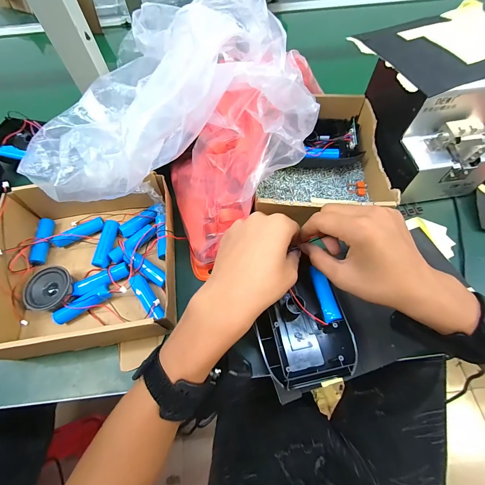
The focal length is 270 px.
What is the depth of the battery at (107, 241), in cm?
36.5
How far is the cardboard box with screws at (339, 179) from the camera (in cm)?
40.2
